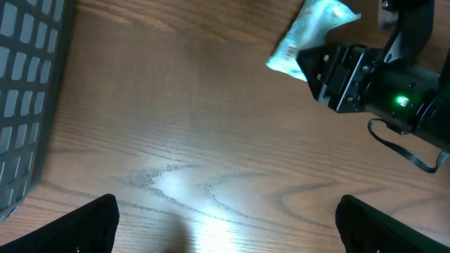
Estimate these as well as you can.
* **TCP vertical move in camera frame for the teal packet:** Up
